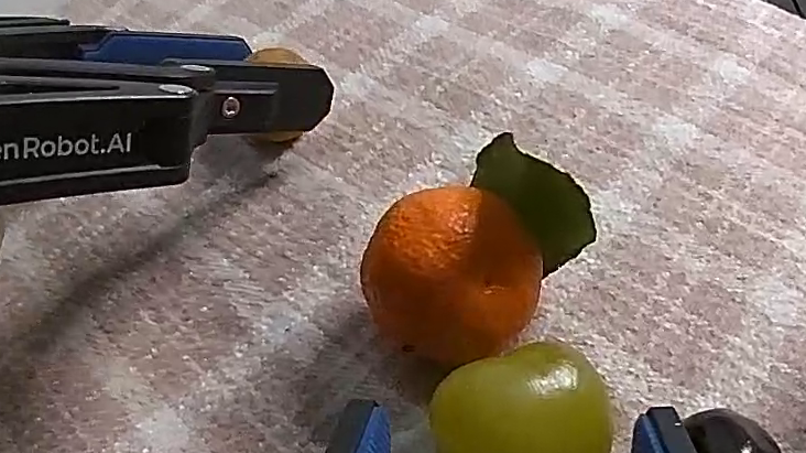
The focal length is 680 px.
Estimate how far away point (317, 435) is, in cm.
13.9
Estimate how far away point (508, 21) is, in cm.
23.1
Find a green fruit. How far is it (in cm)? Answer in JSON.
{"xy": [520, 427], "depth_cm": 11.3}
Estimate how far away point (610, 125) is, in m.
0.195
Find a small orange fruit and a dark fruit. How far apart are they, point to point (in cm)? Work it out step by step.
Small orange fruit: at (453, 267), depth ≈ 12.8 cm
Dark fruit: at (733, 446), depth ≈ 11.3 cm
Offset across the image ≈ 6.0 cm
Depth offset = 12.8 - 11.3 = 1.5 cm
Distance = √(offset across the image² + depth offset²) = √(6.0² + 1.5²) = 6.2 cm
